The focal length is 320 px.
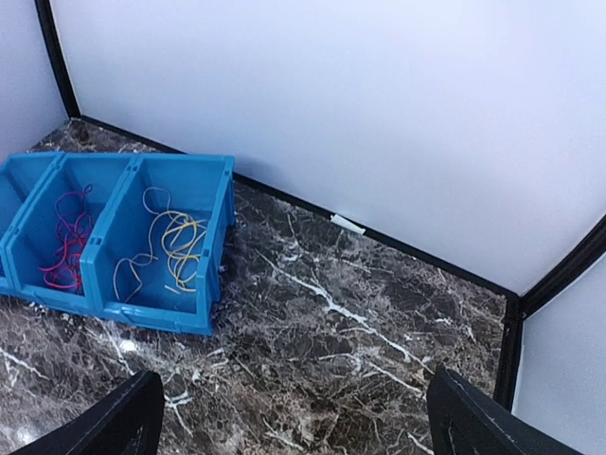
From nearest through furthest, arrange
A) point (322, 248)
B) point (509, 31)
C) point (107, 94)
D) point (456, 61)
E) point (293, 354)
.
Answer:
point (509, 31) < point (456, 61) < point (293, 354) < point (322, 248) < point (107, 94)

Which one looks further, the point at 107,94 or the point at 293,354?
the point at 107,94

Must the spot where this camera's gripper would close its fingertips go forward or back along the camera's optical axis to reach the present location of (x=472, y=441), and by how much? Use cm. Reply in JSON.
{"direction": "back", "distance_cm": 2.9}

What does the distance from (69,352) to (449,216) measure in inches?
23.69

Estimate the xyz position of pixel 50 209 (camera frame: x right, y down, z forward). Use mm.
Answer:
(-387, -29, 415)

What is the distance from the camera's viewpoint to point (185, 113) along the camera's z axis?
579mm

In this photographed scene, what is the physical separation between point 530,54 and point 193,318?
1.631ft

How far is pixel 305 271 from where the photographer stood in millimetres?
481

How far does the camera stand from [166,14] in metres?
0.434

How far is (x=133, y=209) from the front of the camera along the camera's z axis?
1.412 ft

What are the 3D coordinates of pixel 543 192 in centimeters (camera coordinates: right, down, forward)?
(34.7, -4.9, 36.0)

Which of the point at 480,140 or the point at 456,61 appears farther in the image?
the point at 480,140

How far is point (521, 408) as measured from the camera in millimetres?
369

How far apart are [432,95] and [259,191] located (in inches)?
14.08

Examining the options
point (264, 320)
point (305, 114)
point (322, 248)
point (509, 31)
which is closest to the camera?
point (509, 31)

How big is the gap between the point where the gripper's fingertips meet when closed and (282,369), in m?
0.318

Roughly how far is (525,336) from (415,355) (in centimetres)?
26.2

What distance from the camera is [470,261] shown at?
0.511 m

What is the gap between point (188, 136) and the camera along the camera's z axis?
62.3cm

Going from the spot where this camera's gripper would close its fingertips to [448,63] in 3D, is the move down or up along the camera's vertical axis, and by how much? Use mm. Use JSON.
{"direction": "up", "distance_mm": 246}

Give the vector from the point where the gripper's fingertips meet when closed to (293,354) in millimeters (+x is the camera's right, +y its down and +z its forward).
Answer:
(-2, 111, 304)

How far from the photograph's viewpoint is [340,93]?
1.372 ft

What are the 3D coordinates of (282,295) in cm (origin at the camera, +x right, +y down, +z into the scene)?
(-1.6, 9.5, 45.3)

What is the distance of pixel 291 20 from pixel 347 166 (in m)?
0.238

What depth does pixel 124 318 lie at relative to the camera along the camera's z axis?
365 millimetres

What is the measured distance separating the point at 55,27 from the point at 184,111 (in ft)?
1.588

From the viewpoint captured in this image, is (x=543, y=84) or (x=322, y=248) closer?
(x=543, y=84)
